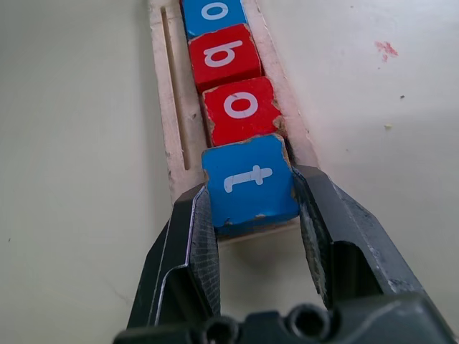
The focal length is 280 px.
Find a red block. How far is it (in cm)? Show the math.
Position in the image: (224, 55)
Edge pixels: (192, 66), (256, 48)
Apparent size = sqrt((256 - 192)^2 + (66 - 48)^2) = 66 px
Actual size: about 2.9 cm
Distance = focal length * actual size / apparent size = 280 * 2.9 / 66 = 12.3 cm
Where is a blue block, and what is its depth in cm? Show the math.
Position in the image: (247, 172)
Edge pixels: (210, 195), (292, 174)
Apparent size = sqrt((292 - 210)^2 + (195 - 174)^2) = 85 px
Actual size: about 2.9 cm
Distance = focal length * actual size / apparent size = 280 * 2.9 / 85 = 9.6 cm
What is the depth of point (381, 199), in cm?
11.1
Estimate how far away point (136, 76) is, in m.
0.161
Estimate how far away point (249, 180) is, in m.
0.097
